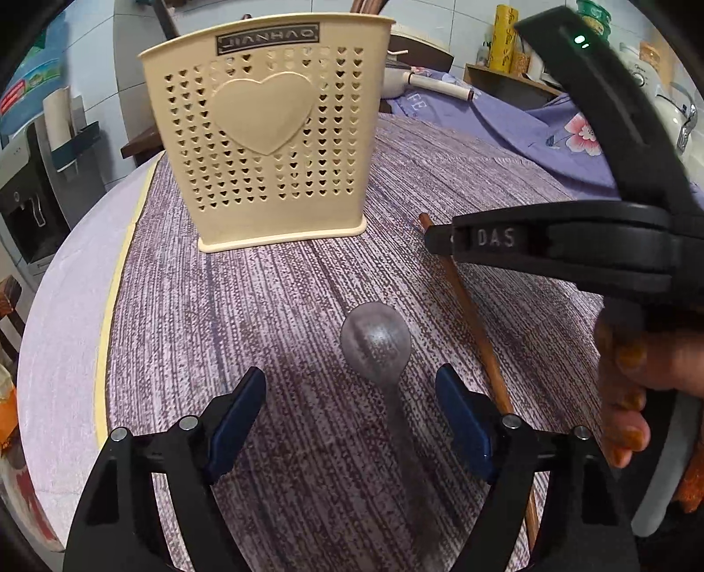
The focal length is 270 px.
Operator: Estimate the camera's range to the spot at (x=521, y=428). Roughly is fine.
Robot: 6 cm.
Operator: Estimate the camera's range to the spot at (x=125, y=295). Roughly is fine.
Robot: 15 cm.
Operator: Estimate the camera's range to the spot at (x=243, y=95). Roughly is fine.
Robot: 10 cm.
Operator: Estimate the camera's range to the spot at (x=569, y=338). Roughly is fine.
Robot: 14 cm.
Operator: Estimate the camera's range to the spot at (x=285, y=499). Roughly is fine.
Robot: 9 cm.
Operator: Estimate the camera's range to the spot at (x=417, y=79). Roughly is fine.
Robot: 54 cm.
